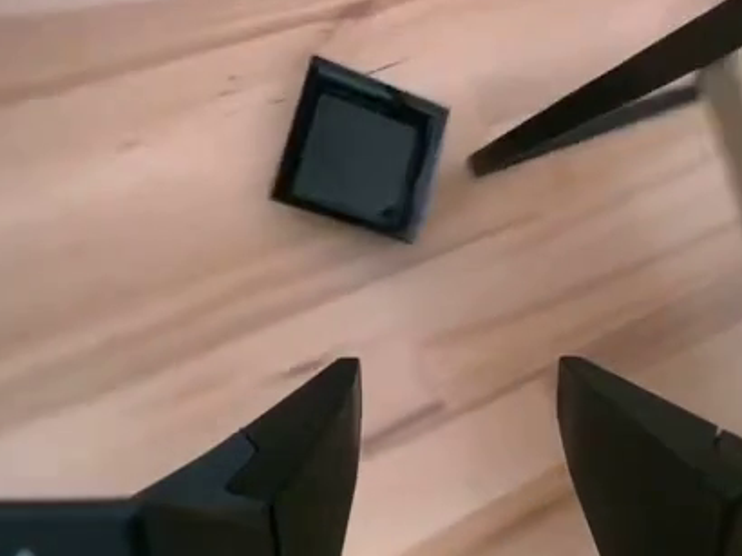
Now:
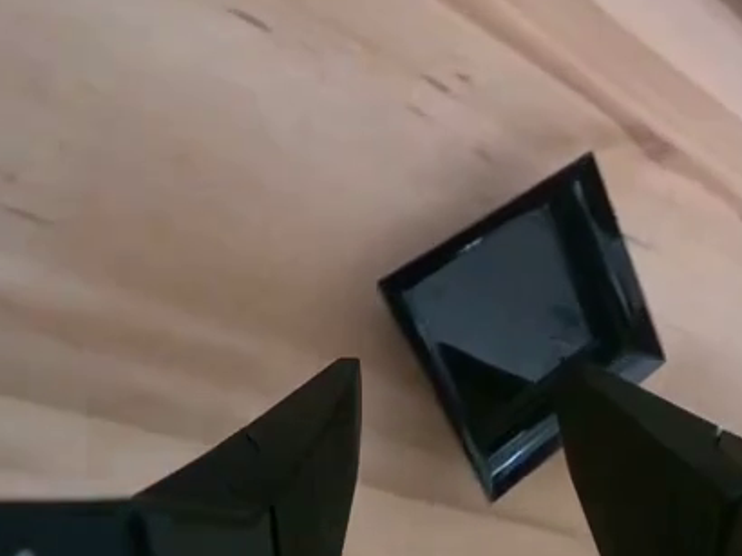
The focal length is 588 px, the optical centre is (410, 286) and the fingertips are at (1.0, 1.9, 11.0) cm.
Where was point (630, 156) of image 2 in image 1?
[349, 28]
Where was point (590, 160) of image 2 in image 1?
[316, 58]
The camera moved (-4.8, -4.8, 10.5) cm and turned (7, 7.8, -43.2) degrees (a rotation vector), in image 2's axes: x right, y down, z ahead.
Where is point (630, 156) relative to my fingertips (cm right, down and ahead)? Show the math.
Same point in image 1: (349, 28)
Lens distortion: small
Corrected for the turn = (349, 28) rotated by (-7, -7.8, 43.2) degrees = (440, 102)
Parallax in x = 440 − 630 = -190 px
Pixels from centre = 440 − 410 = 30 px
Depth = (focal length × move right − pixels from centre × move ahead) ÷ parallax = (588 × (-4.8) − 30 × 10.5) ÷ (-190) = (-2822.4 − 315) ÷ (-190) = -3137.4 ÷ (-190) = 16.5 cm
Right of the camera = (x − centre x) × depth ÷ focal length = (630 − 410) × 16.5 ÷ 588 = 6.2 cm
Down from the camera = (y − centre y) × depth ÷ focal length = (156 − 286) × 16.5 ÷ 588 = -3.6 cm
Offset = (right, down, depth) − fingertips = (6.2, -3.6, 16.5) − (1.0, 1.9, 11.0) = (5.2, -5.5, 5.5) cm
Between the fingers? no
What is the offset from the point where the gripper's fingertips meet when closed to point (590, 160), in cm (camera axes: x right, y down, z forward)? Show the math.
Same point in image 1: (316, 58)
Lens distortion: small
Corrected for the turn = (316, 58) rotated by (-7, -7.8, 43.2) degrees = (398, 99)
Parallax in x = 398 − 590 = -192 px
Pixels from centre = 398 − 410 = -12 px
Depth = (focal length × move right − pixels from centre × move ahead) ÷ parallax = (588 × (-4.8) − (-12) × 10.5) ÷ (-192) = (-2822.4 − (-126)) ÷ (-192) = -2696.4 ÷ (-192) = 14.0 cm
Right of the camera = (x − centre x) × depth ÷ focal length = (590 − 410) × 14.0 ÷ 588 = 4.3 cm
Down from the camera = (y − centre y) × depth ÷ focal length = (160 − 286) × 14.0 ÷ 588 = -3.0 cm
Offset = (right, down, depth) − fingertips = (4.3, -3.0, 14.0) − (1.0, 1.9, 11.0) = (3.3, -4.9, 3.0) cm
Between the fingers? no
